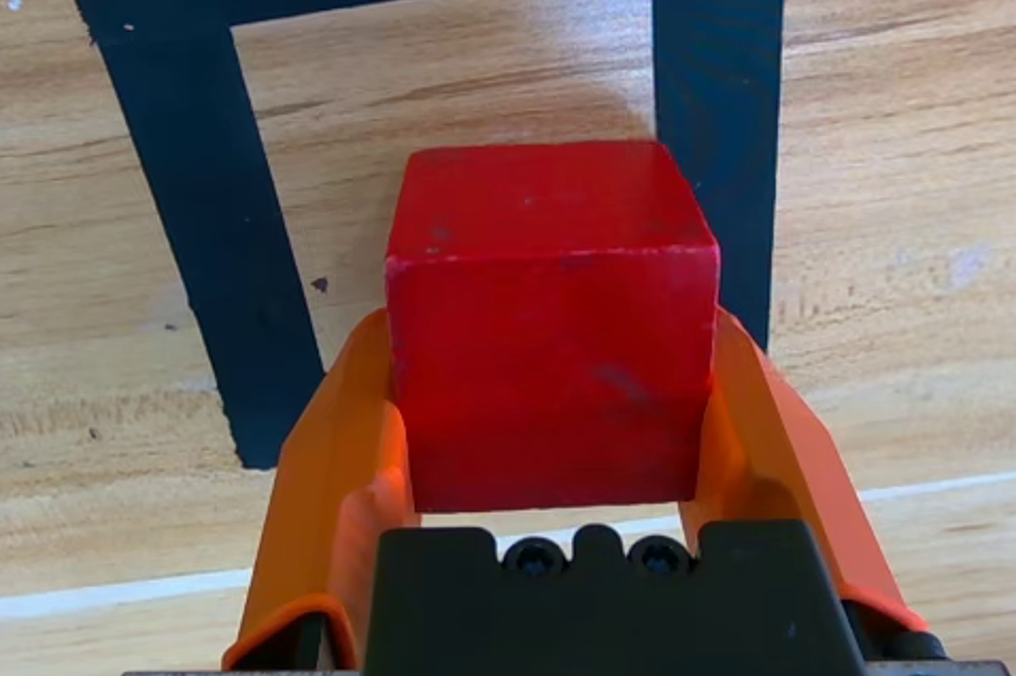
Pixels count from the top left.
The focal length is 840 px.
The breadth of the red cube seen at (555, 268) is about 1.6 in.
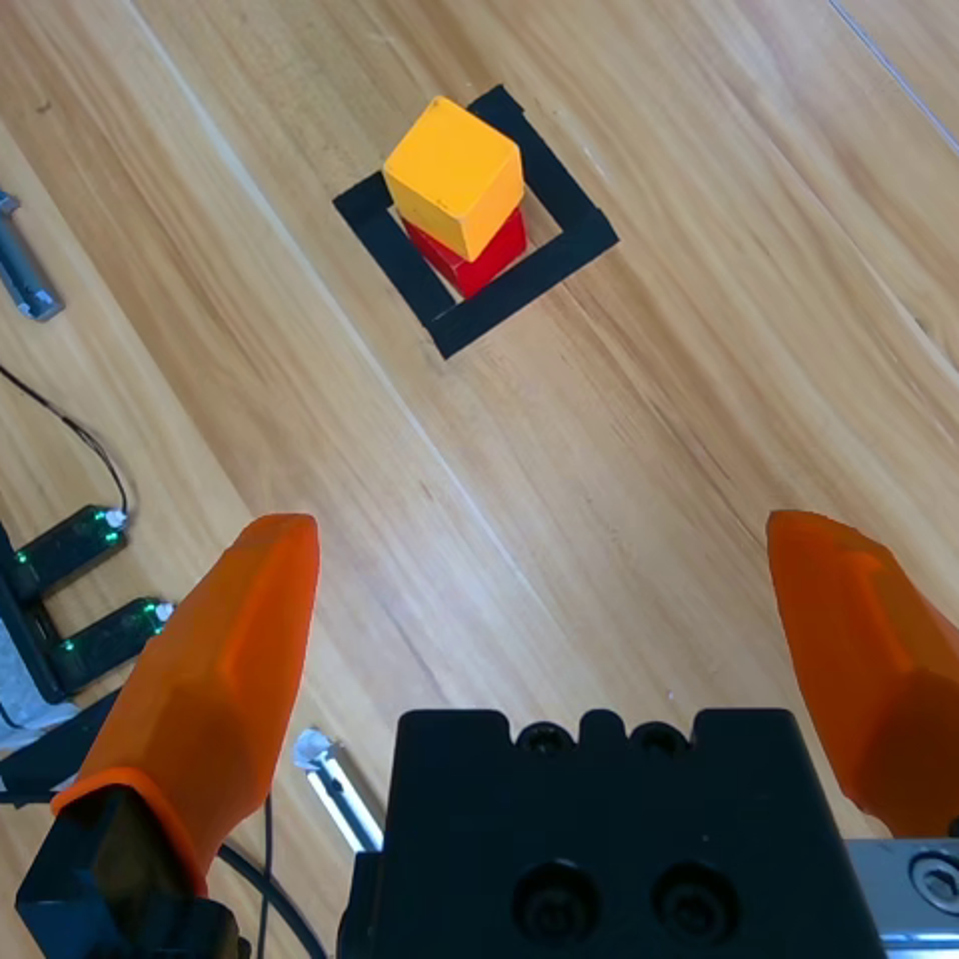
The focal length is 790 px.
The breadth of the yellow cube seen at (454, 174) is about 2.0 in.
